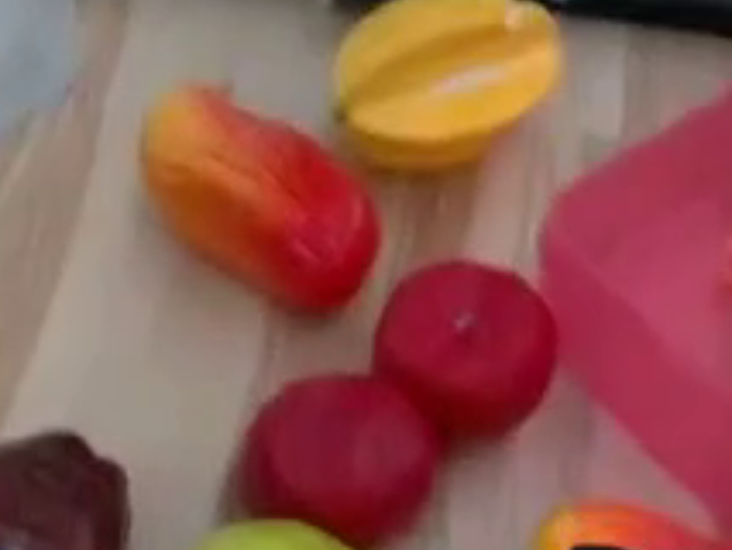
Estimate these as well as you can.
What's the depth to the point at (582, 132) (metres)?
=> 0.539 metres
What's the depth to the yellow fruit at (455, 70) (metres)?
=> 0.492 metres
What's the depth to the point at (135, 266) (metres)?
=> 0.467 metres
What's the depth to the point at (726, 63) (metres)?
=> 0.578 metres
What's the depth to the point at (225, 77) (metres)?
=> 0.540 metres
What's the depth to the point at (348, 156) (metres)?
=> 0.517 metres
